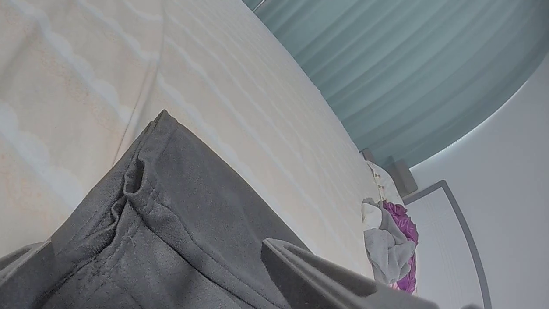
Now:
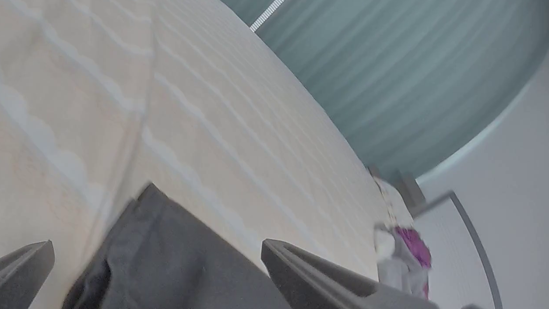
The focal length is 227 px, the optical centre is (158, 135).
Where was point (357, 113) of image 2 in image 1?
[352, 97]
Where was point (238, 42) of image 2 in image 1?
[238, 20]
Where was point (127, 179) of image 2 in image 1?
[147, 106]
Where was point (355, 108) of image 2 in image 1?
[351, 92]
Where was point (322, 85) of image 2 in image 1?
[318, 68]
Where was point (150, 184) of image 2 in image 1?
[164, 111]
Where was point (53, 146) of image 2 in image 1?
[93, 76]
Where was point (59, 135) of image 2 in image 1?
[97, 70]
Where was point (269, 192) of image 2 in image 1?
[261, 140]
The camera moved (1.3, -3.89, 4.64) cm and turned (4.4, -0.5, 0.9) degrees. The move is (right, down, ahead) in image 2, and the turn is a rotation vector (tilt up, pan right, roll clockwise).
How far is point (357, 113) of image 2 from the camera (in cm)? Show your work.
Match in image 1: (352, 97)
Lens distortion: too large to triangulate
Estimated depth ≈ 119.4 cm
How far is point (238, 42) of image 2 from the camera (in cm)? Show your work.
Match in image 1: (238, 20)
Lens distortion: too large to triangulate
Estimated depth ≈ 63.3 cm
